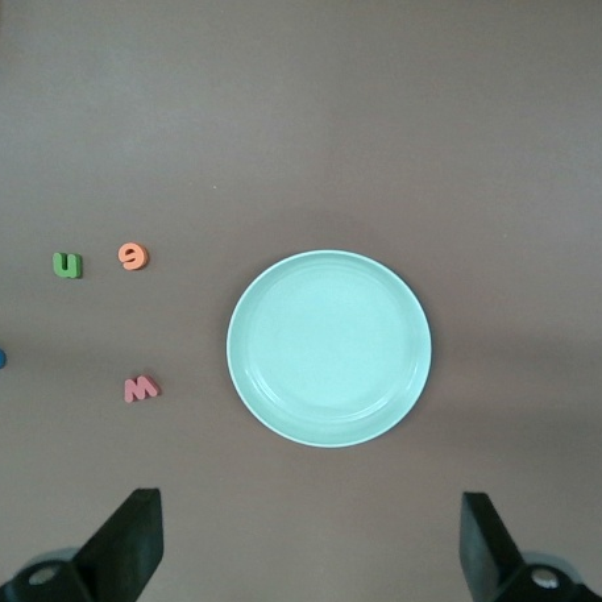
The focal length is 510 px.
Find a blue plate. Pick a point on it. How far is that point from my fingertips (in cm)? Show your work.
Where the fingertips would meet: pixel (316, 503), depth ~ 16.4 cm
Blue plate: pixel (329, 339), depth ~ 51.3 cm
Ahead = object depth - fingertip depth = 51.3 - 16.4 = 34.9 cm
Right of the fingertips ~ -0.9 cm
Down from the fingertips ~ -3.9 cm
Straight-line distance = sqrt(ahead**2 + right**2 + down**2) = sqrt(34.9**2 + (-0.9)**2 + (-3.9)**2) = 35.1 cm
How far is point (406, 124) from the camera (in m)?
0.474
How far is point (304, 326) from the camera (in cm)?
51.0
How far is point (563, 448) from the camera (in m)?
0.536
